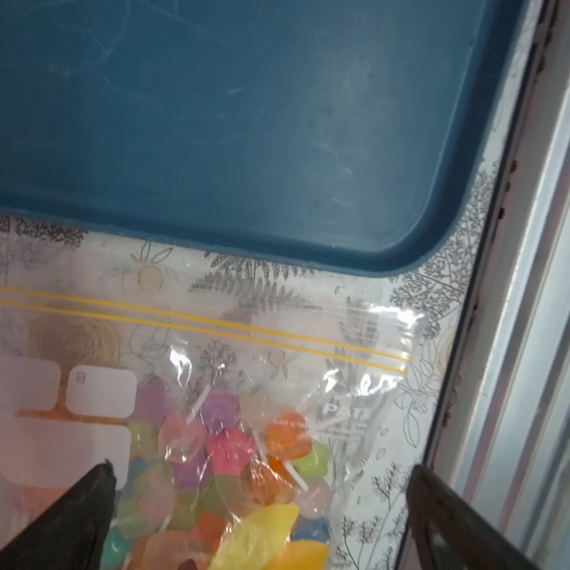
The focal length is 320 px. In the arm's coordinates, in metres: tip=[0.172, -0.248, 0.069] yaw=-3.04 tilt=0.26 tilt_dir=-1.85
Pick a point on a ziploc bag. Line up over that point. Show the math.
Ziploc bag: pixel (230, 414)
Going straight down, the gripper lands at: (253, 381)
Error right in the picture ~ -0.011 m
Error up in the picture ~ -0.014 m
Picture right, in the arm's axes = (cos(yaw), sin(yaw)) = (cos(-3.04), sin(-3.04)) = (-0.995, -0.101)
Picture up, in the arm's axes = (-sin(yaw), cos(yaw)) = (0.101, -0.995)
Move = error right * picture right + error up * picture up = -0.011 * (-0.995, -0.101) + (-0.014) * (0.101, -0.995) = (0.010, 0.015) m
Goal = tip + move = (0.172, -0.248) + (0.010, 0.015) = (0.182, -0.233) m
Distance to move = sqrt(0.010**2 + 0.015**2) = 0.018 m
Lined up before moving (within 0.02 m)? 0.018 < 0.02, so yes
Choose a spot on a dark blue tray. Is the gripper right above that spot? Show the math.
Dark blue tray: pixel (274, 129)
Going straight down, the gripper lands at: (253, 381)
Error right in the picture ~ 0.009 m
Error up in the picture ~ 0.103 m
Picture right, in the arm's axes = (cos(yaw), sin(yaw)) = (cos(-3.04), sin(-3.04)) = (-0.995, -0.101)
Picture up, in the arm's axes = (-sin(yaw), cos(yaw)) = (0.101, -0.995)
Move = error right * picture right + error up * picture up = 0.009 * (-0.995, -0.101) + 0.103 * (0.101, -0.995) = (0.001, -0.103) m
Goal = tip + move = (0.172, -0.248) + (0.001, -0.103) = (0.173, -0.351) m
Distance to move = sqrt(0.001**2 + (-0.103)**2) = 0.103 m
Lined up (within 0.02 m)? 0.103 >= 0.02, so no
